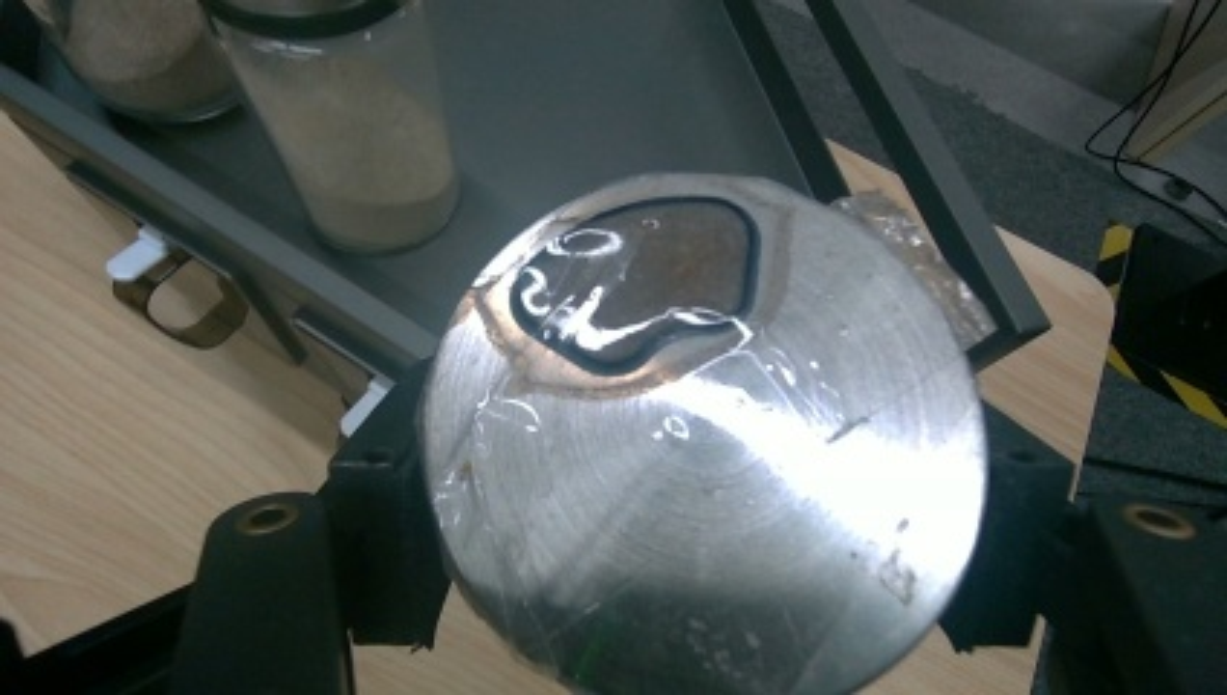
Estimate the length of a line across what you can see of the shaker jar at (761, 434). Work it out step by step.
Real size ≈ 6.2 cm
Endpoints: (421, 434), (985, 434)
Size in pixels = 985 - 421 = 564 px
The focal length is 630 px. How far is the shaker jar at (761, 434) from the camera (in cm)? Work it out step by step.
Depth = focal length × real size / size in pixels = 630 × 6.2 / 564 = 6.9 cm
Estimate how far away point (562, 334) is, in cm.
7.4
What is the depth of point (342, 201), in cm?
20.8
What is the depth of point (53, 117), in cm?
21.6
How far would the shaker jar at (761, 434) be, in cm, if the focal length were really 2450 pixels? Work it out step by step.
Depth = focal length × real size / size in pixels = 2450 × 6.2 / 564 = 26.9 cm
